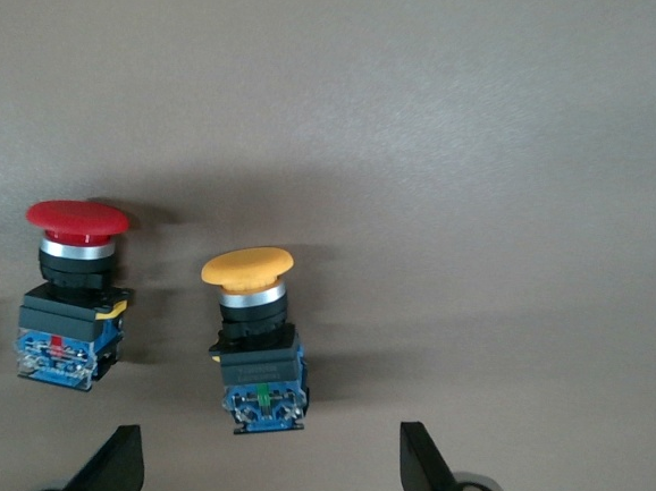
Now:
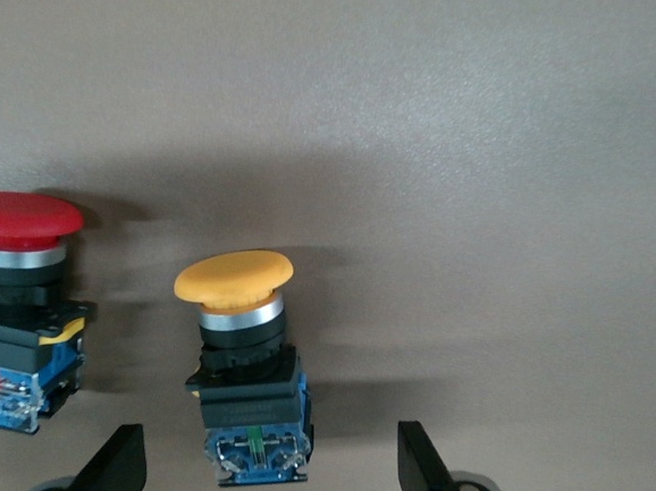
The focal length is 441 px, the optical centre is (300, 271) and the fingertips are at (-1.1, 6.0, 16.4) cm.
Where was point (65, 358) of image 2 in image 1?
[110, 333]
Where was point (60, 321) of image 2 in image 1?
[110, 301]
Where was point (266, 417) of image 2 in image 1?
[271, 376]
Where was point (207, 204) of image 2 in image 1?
[224, 211]
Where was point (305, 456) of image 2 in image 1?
[302, 409]
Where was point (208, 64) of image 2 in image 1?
[227, 101]
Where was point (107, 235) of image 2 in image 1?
[144, 235]
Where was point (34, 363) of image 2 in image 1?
[91, 333]
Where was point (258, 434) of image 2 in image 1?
[265, 390]
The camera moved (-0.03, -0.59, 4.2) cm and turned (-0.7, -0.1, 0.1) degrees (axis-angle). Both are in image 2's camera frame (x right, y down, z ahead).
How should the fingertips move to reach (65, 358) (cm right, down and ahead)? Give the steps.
Match in image 1: (110, 333)
Lens distortion: small
With the camera's turn undone = (110, 333) rotated by (0.7, 0.1, -0.1) degrees = (111, 328)
Shift in x = 111 - 65 = 46 px
Pixels from centre = 111 - 300 = -189 px
Depth = (focal length * move right - pixels from centre * move ahead) / shift = (441 * (-0.03) - (-189) * 4.2) / 46 = (-13.23 - (-793.8)) / 46 = 780.57 / 46 = 17.0 cm
Right of the camera = (x - centre x) * depth / focal length = (65 - 300) * 17.0 / 441 = -9.1 cm
Down from the camera = (y - centre y) * depth / focal length = (358 - 271) * 17.0 / 441 = 3.4 cm
From the fingertips = (right, down, depth) - fingertips = (-9.1, 3.4, 17.0) - (-1.1, 6.0, 16.4) = (-8.0, -2.6, 0.6) cm
Between the fingers? no
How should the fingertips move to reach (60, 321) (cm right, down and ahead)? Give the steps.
Match in image 1: (110, 301)
Lens distortion: small
With the camera's turn undone = (110, 301) rotated by (0.7, 0.1, -0.1) degrees = (111, 296)
Shift in x = 111 - 60 = 51 px
Pixels from centre = 111 - 300 = -189 px
Depth = (focal length * move right - pixels from centre * move ahead) / shift = (441 * (-0.03) - (-189) * 4.2) / 51 = (-13.23 - (-793.8)) / 51 = 780.57 / 51 = 15.3 cm
Right of the camera = (x - centre x) * depth / focal length = (60 - 300) * 15.3 / 441 = -8.3 cm
Down from the camera = (y - centre y) * depth / focal length = (321 - 271) * 15.3 / 441 = 1.7 cm
From the fingertips = (right, down, depth) - fingertips = (-8.3, 1.7, 15.3) - (-1.1, 6.0, 16.4) = (-7.2, -4.3, -1.1) cm
Between the fingers? no
